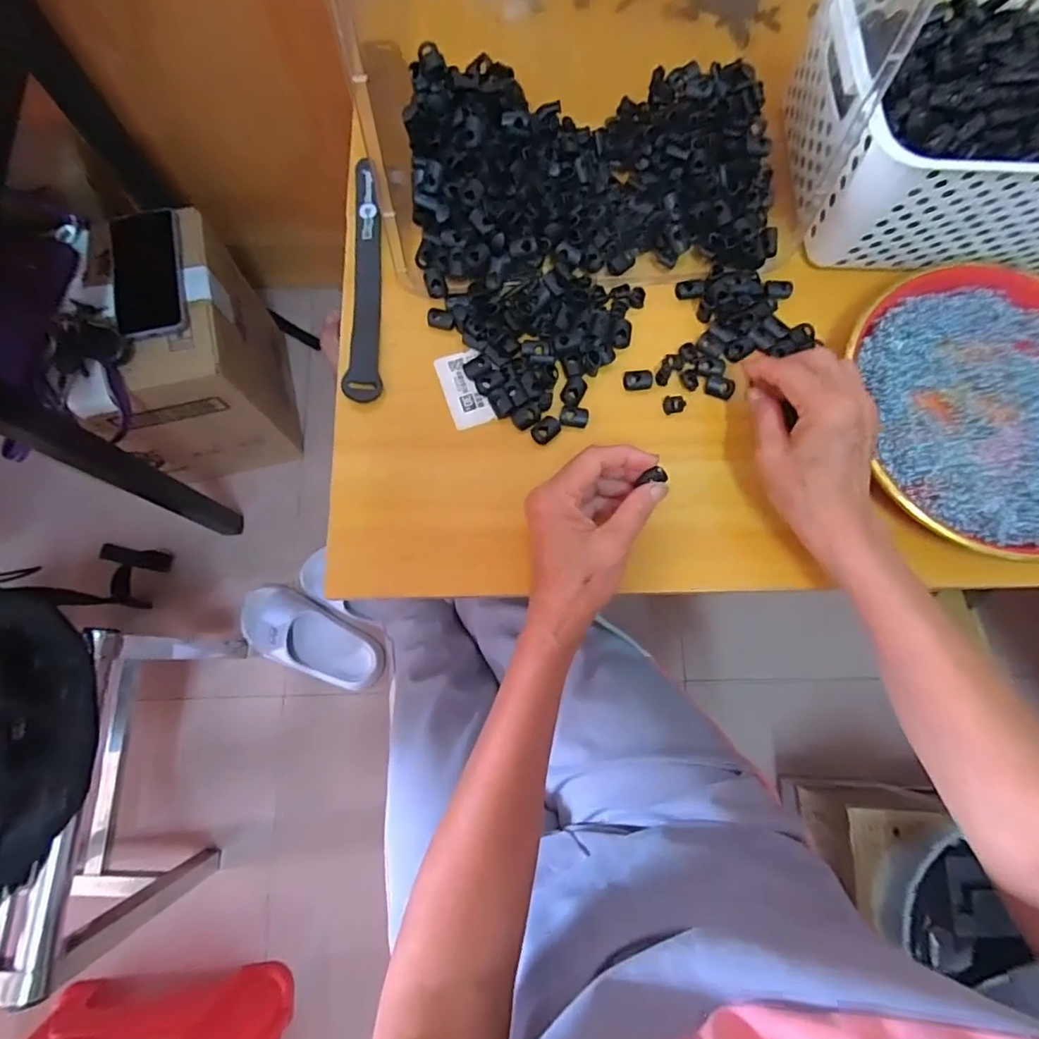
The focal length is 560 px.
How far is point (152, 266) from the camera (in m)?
0.643
